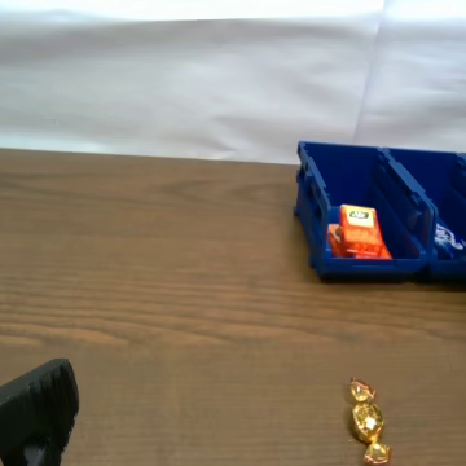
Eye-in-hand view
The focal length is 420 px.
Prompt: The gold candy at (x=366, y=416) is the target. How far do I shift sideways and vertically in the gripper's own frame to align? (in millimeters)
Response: 54 mm right, 150 mm down

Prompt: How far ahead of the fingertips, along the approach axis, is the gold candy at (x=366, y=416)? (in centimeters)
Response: 12.1 cm

